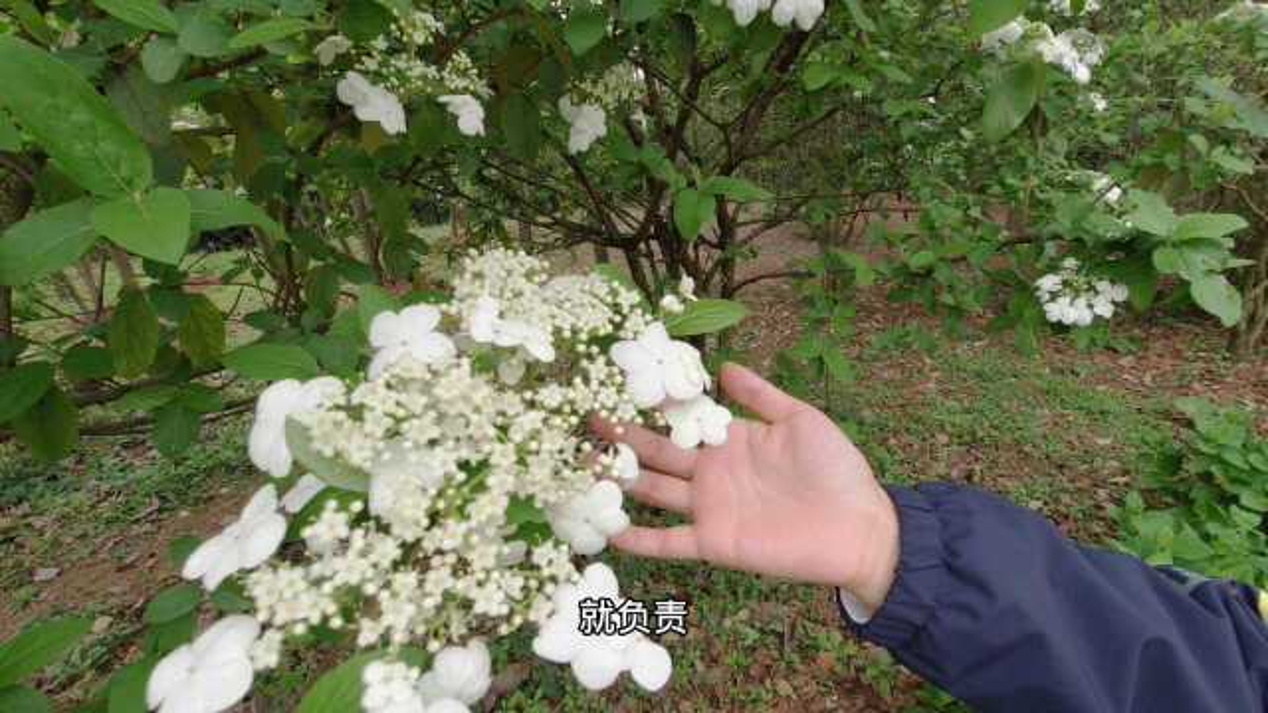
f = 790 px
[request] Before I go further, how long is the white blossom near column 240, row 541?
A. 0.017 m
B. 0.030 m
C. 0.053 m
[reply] C.
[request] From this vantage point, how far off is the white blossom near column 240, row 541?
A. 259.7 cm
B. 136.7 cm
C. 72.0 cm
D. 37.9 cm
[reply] D.
